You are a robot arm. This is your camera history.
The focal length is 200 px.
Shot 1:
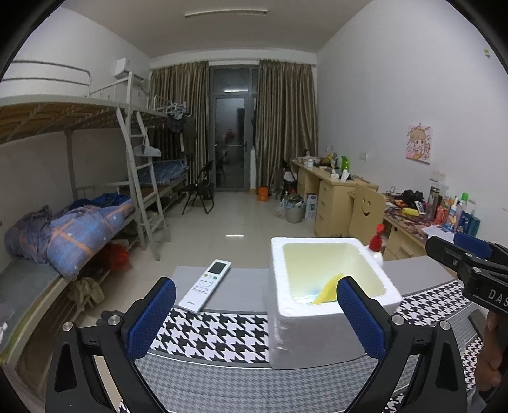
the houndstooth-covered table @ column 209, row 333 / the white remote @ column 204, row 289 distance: 0.4 feet.
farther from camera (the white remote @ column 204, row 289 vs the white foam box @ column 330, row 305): The white remote.
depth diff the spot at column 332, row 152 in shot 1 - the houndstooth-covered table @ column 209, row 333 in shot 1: 8.2 feet.
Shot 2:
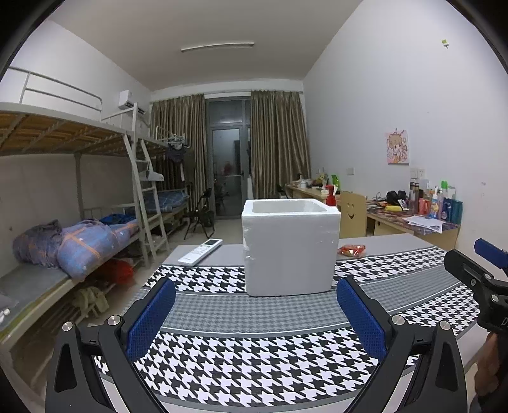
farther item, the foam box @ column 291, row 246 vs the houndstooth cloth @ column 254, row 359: The foam box.
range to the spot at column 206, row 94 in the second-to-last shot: 9.9 feet.
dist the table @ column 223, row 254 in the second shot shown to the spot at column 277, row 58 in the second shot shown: 12.0 feet.
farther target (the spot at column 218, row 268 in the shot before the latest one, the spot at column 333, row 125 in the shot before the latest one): The spot at column 333, row 125 in the shot before the latest one.
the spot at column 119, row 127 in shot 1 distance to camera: 7.3 feet.
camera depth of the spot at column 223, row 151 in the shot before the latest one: 12.1 feet.
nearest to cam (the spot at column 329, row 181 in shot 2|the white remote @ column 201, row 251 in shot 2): The white remote @ column 201, row 251 in shot 2.
